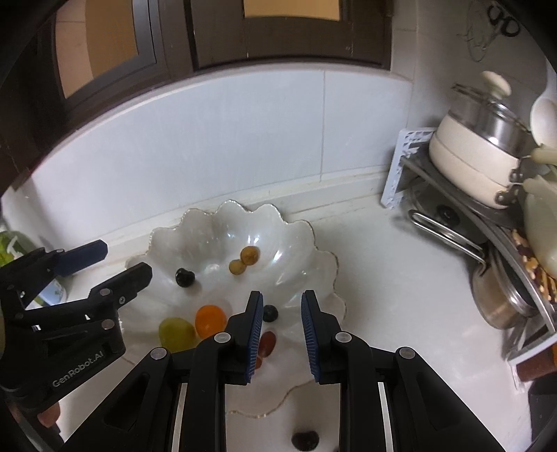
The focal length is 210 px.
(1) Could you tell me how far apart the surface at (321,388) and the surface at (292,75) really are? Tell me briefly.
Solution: The real-world distance between the surface at (321,388) and the surface at (292,75) is approximately 39.2 centimetres.
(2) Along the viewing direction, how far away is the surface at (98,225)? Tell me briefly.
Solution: The surface at (98,225) sits 28.3 centimetres from the camera.
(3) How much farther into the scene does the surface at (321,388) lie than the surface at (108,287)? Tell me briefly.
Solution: With the surface at (108,287) set to zero depth, the surface at (321,388) sits at 10.8 centimetres.
